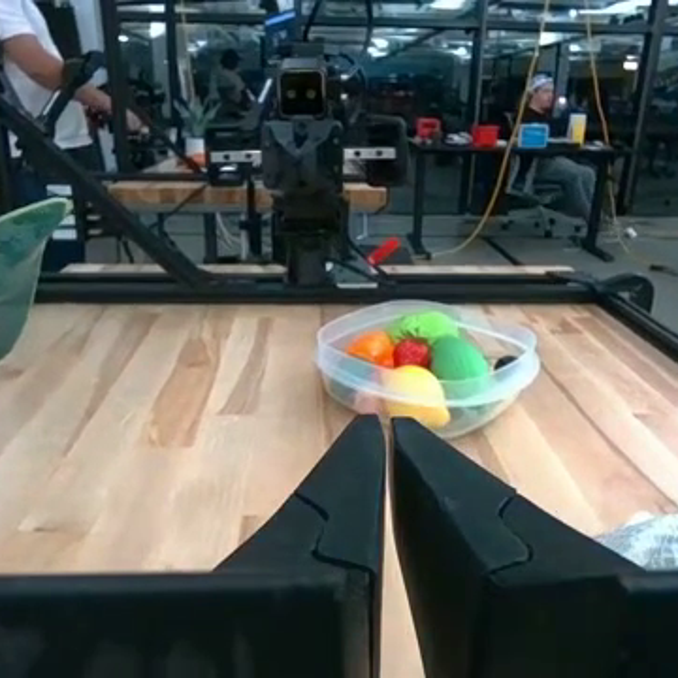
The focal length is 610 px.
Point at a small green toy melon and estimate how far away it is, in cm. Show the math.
Pixel: (426, 326)
Edges: (388, 327), (458, 327)
Span in pixels = 458 - 388 = 70 px
True span: about 6.2 cm
Distance = focal length * true span / span in pixels = 610 * 6.2 / 70 = 54.0 cm
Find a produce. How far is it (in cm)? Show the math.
Pixel: (417, 394)
Edges: (388, 399), (442, 395)
Span in pixels = sqrt((442 - 388)^2 + (399 - 395)^2) = 54 px
True span: about 3.9 cm
Distance = focal length * true span / span in pixels = 610 * 3.9 / 54 = 44.1 cm
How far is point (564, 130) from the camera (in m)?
4.051
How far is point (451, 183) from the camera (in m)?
4.552
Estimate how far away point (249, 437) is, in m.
0.456
